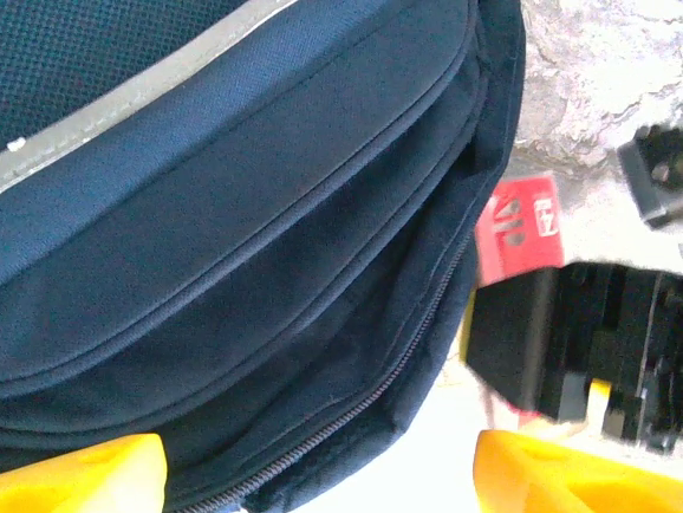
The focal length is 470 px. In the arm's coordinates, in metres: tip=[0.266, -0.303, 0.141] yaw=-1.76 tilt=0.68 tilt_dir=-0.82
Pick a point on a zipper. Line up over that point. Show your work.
Zipper: pixel (212, 502)
Spot straight below the gripper: (228, 405)
Gap right in the picture ≈ -0.008 m
Gap up in the picture ≈ -0.026 m
Picture right, in the arm's axes = (cos(yaw), sin(yaw)) = (cos(-1.76), sin(-1.76)) = (-0.188, -0.982)
Picture up, in the arm's axes = (-sin(yaw), cos(yaw)) = (0.982, -0.188)
Move = gap right · picture right + gap up · picture up = -0.008 · (-0.188, -0.982) + (-0.026) · (0.982, -0.188) = (-0.024, 0.013) m
New position = tip + move = (0.266, -0.303) + (-0.024, 0.013) = (0.242, -0.290) m
Distance to move = √((-0.024)² + 0.013²) = 0.027 m
Lined up before moving (within 0.02 m)? 0.027 ≥ 0.02, so no
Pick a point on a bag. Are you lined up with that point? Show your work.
Bag: pixel (212, 251)
Spot straight below the gripper: (228, 405)
Gap right in the picture ≈ -0.012 m
Gap up in the picture ≈ 0.049 m
Picture right, in the arm's axes = (cos(yaw), sin(yaw)) = (cos(-1.76), sin(-1.76)) = (-0.188, -0.982)
Picture up, in the arm's axes = (-sin(yaw), cos(yaw)) = (0.982, -0.188)
Move = gap right · picture right + gap up · picture up = -0.012 · (-0.188, -0.982) + 0.049 · (0.982, -0.188) = (0.050, 0.003) m
New position = tip + move = (0.266, -0.303) + (0.050, 0.003) = (0.316, -0.300) m
Distance to move = √(0.050² + 0.003²) = 0.050 m
Lined up (within 0.02 m)? 0.050 ≥ 0.02, so no
